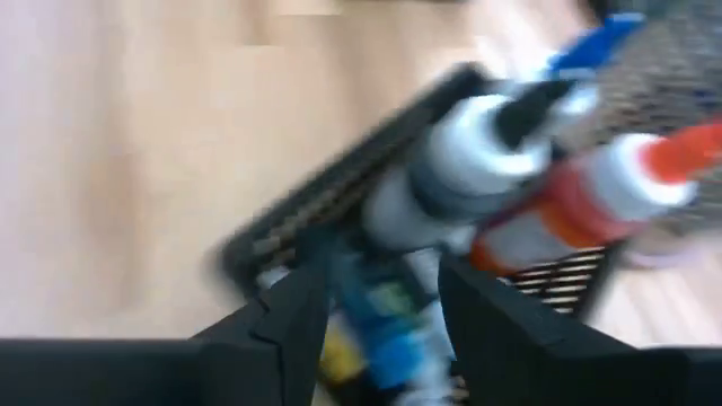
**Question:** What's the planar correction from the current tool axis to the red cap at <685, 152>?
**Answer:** 3.3 in to the right, 1.3 in up

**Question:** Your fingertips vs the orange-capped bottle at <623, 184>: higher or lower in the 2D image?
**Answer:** lower

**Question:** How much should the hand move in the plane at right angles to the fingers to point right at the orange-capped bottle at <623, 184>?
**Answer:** 2.9 in to the right, 0.8 in up

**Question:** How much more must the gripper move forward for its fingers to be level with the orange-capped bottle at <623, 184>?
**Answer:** about 0.6 in

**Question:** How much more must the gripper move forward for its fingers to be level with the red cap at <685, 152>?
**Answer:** about 0.3 in

